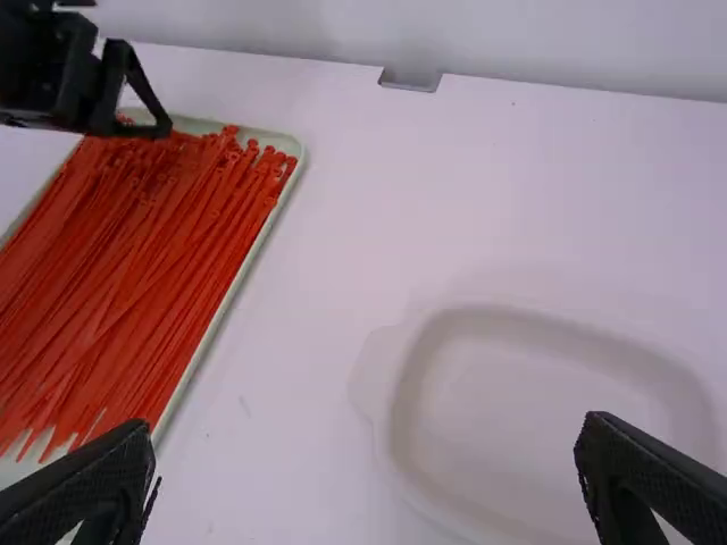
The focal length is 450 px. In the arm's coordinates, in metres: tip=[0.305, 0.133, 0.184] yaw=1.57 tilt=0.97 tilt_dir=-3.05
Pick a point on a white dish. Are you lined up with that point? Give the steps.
White dish: at (534, 409)
Going straight down, the gripper lands at: (415, 495)
Gap right in the picture ~ 0.080 m
Gap up in the picture ~ 0.053 m
Picture right, in the arm's axes = (cos(yaw), sin(yaw)) = (cos(1.57), sin(1.57)) = (0.001, 1.000)
Picture up, in the arm's axes = (-sin(yaw), cos(yaw)) = (-1.000, 0.001)
Move = gap right * picture right + gap up * picture up = 0.080 * (0.001, 1.000) + 0.053 * (-1.000, 0.001) = (-0.053, 0.080) m
New position = tip + move = (0.305, 0.133) + (-0.053, 0.080) = (0.252, 0.213) m
Length of the move = sqrt((-0.053)**2 + 0.080**2) = 0.096 m
Lined up (within 0.02 m)? 0.096 >= 0.02, so no
